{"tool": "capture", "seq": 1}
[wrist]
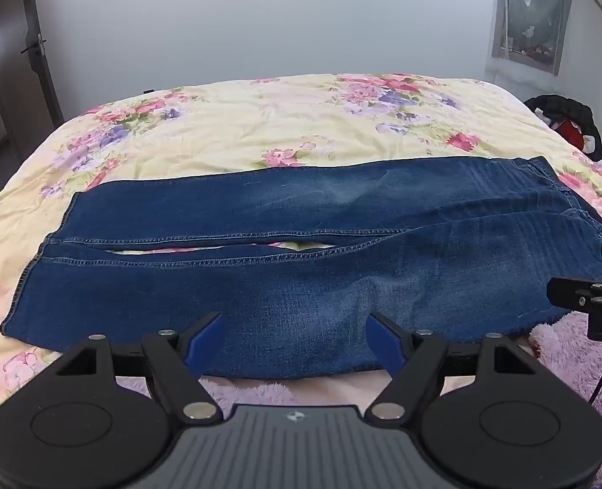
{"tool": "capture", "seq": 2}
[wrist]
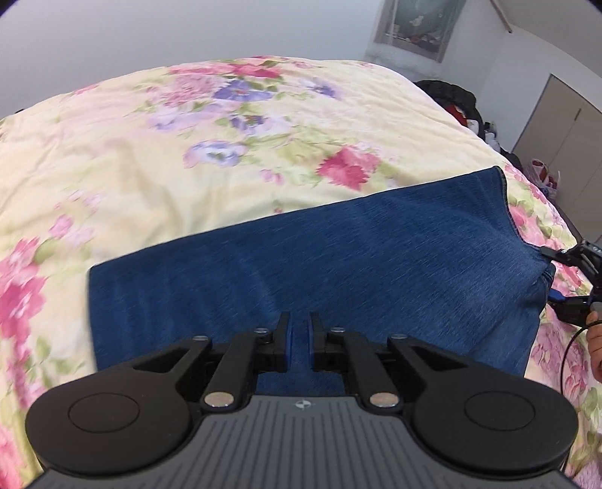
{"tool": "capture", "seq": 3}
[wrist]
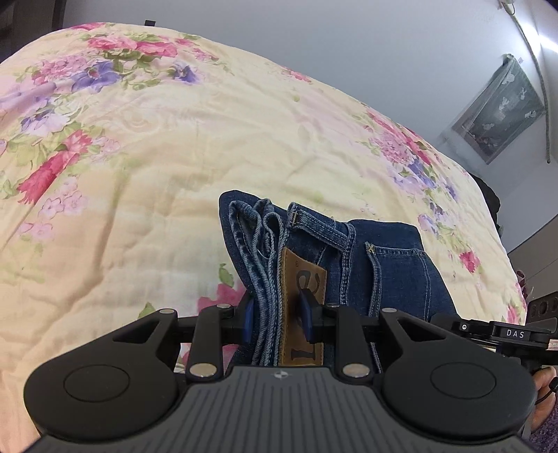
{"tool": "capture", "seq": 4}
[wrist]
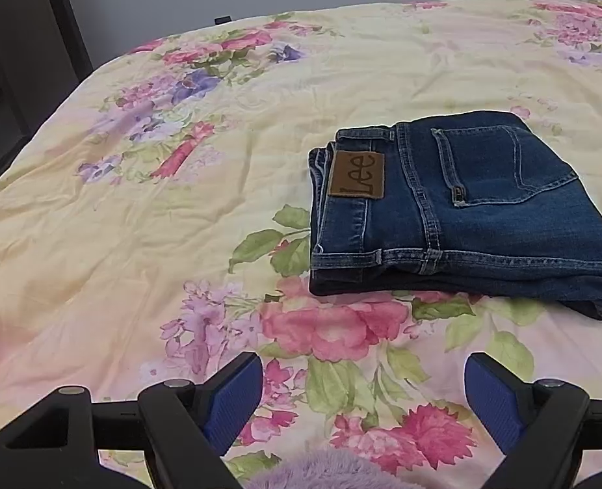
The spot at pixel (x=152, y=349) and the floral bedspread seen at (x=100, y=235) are 20.7 centimetres apart.
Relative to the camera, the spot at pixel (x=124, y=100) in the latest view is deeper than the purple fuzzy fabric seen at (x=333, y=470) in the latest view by 51.8 centimetres.
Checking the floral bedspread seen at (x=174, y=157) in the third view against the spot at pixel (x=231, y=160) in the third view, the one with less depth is the floral bedspread seen at (x=174, y=157) in the third view.
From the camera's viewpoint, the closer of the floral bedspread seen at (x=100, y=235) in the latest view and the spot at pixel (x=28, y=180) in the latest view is the floral bedspread seen at (x=100, y=235) in the latest view.
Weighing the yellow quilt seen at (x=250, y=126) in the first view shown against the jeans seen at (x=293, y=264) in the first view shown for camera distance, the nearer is the jeans.
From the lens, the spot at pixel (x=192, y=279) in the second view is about 21.0 centimetres away.
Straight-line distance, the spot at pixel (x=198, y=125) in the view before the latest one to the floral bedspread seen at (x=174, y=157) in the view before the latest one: 8.5 centimetres.
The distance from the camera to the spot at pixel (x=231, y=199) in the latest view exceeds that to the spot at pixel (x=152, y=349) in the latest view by 14.6 centimetres.
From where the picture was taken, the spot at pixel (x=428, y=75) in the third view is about 146.9 centimetres away.
